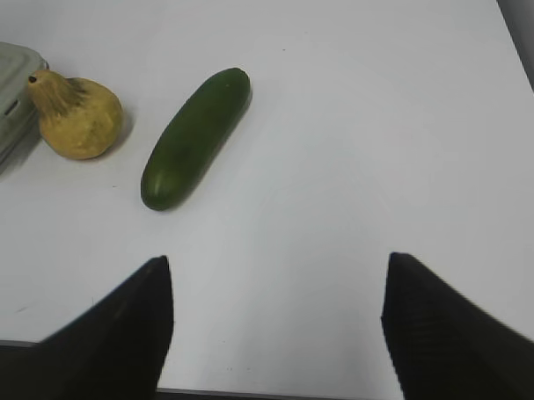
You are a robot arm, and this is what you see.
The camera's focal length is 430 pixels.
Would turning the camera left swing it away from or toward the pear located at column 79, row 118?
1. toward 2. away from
1
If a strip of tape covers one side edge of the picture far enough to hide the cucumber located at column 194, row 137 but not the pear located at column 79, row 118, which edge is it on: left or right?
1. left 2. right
2
